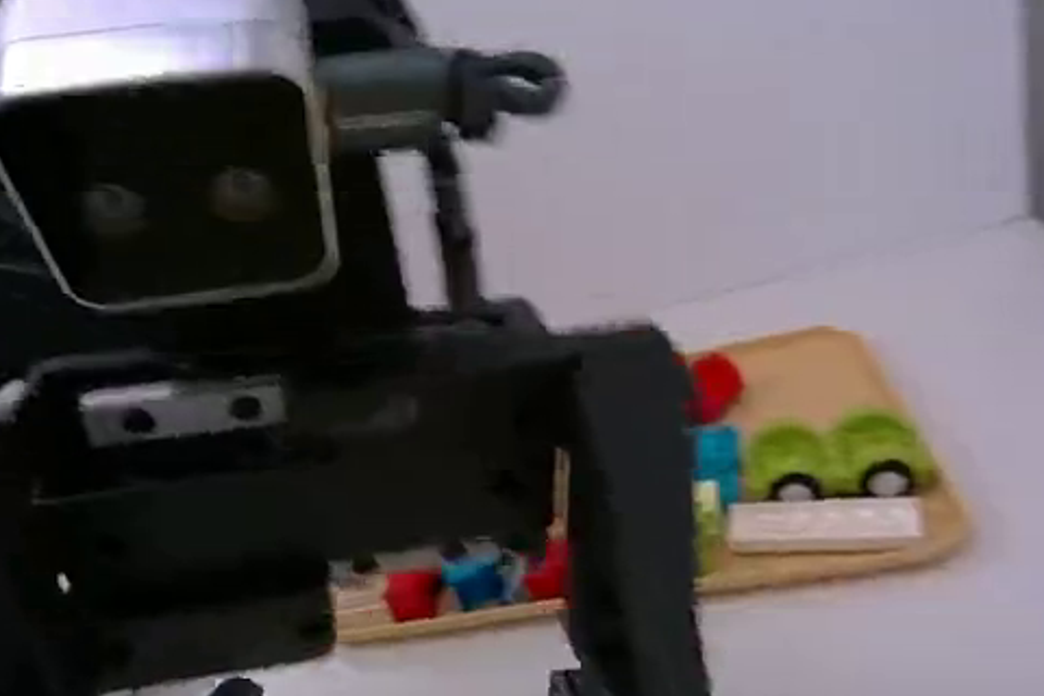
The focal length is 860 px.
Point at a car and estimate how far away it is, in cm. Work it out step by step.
Pixel: (877, 449)
Edges: (837, 465), (922, 443)
Size in the image = sqrt((922 - 837)^2 + (465 - 443)^2) = 88 px
True size: about 4.7 cm
Depth = focal length * true size / size in the image = 860 * 4.7 / 88 = 45.9 cm
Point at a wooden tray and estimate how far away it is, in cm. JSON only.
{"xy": [821, 373], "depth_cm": 60.7}
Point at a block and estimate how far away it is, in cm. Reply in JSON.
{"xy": [838, 525], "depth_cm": 45.8}
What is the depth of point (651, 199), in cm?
74.5
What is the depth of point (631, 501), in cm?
12.9
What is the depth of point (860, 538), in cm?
44.7
